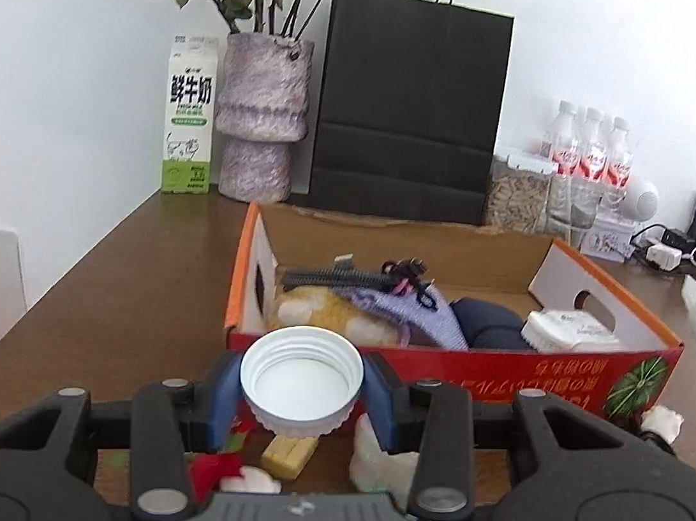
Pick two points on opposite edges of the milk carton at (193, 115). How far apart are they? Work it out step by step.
Physical span: about 7.1 cm
Opposite edges: (164, 113), (213, 117)
Span in the image = sqrt((213 - 164)^2 + (117 - 113)^2) = 49 px
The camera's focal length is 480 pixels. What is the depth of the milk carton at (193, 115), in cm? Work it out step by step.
Depth = focal length * physical span / span in the image = 480 * 7.1 / 49 = 69.6 cm
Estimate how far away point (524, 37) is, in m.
0.677
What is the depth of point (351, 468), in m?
0.228
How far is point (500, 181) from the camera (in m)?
0.661
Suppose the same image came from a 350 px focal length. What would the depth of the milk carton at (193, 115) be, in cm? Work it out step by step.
Depth = focal length * physical span / span in the image = 350 * 7.1 / 49 = 50.7 cm
